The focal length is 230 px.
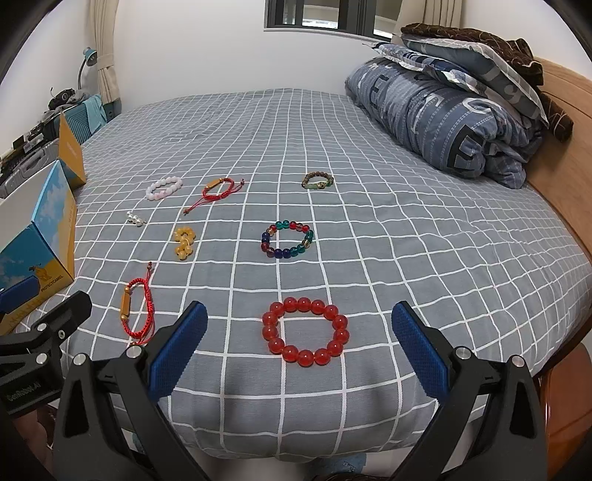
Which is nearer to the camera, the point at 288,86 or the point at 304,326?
the point at 304,326

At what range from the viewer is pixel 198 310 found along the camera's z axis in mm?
97

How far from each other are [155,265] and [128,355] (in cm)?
20.5

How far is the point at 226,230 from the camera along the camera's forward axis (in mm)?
283

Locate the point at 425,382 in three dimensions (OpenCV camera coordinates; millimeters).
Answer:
(48, 56, 67)

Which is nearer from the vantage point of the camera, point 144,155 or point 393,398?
point 393,398

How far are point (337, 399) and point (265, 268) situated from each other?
153mm

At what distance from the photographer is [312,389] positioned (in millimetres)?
150

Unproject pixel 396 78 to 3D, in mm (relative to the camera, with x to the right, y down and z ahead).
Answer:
(336, -582, 610)

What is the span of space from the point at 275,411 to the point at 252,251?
0.174 metres

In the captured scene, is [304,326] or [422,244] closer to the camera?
[304,326]

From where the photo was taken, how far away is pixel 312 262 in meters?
0.255

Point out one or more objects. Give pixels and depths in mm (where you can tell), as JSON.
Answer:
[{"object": "red bead bracelet", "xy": [305, 330]}, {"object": "folded quilt", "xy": [440, 122], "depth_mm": 432}, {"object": "small brown bead bracelet", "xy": [317, 180]}, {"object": "multicolour bead bracelet", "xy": [288, 239]}]

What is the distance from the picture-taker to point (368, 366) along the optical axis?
6.42 inches

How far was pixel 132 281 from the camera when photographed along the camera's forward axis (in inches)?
7.86

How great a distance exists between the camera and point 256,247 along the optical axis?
0.266 meters

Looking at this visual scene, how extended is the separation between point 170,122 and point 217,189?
741 mm

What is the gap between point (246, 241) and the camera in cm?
27.1
